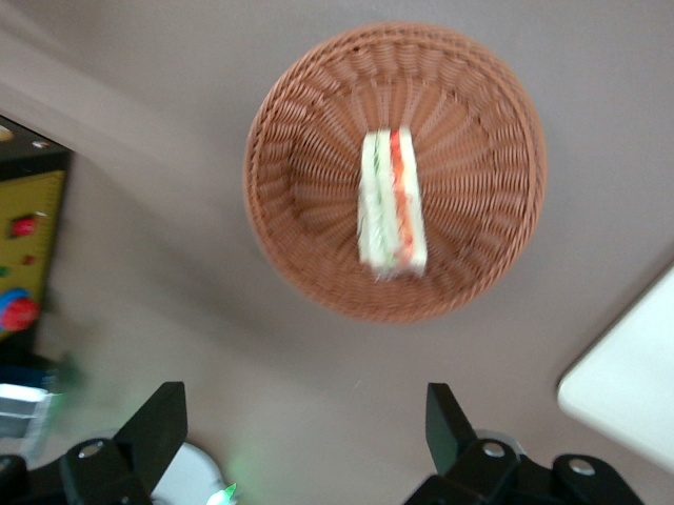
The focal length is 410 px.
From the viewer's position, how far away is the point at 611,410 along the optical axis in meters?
0.514

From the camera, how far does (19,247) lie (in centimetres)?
46.9

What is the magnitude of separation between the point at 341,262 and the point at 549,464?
0.411 meters

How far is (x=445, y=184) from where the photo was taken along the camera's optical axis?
43.1cm

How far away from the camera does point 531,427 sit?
1.783 feet

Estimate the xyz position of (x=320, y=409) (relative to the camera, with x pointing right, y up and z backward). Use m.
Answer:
(-0.027, -0.216, -0.579)

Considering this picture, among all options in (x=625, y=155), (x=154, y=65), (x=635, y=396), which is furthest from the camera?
(x=635, y=396)

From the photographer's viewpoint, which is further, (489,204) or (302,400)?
(302,400)

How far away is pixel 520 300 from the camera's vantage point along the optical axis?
18.90 inches

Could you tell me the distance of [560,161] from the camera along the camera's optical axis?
42.0 cm

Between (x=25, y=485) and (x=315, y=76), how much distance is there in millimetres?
372

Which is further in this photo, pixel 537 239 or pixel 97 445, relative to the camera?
pixel 537 239

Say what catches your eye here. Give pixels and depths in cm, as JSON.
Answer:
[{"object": "basket", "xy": [306, 209], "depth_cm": 46.0}, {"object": "sandwich", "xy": [391, 205], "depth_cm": 36.3}, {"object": "tray", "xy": [631, 380], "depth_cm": 49.5}]

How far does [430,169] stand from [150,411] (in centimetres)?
36.9

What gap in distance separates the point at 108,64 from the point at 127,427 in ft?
1.512

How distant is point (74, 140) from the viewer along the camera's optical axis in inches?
18.90

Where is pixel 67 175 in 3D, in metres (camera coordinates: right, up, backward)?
(-0.333, 0.102, -0.497)

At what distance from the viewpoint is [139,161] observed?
480 millimetres
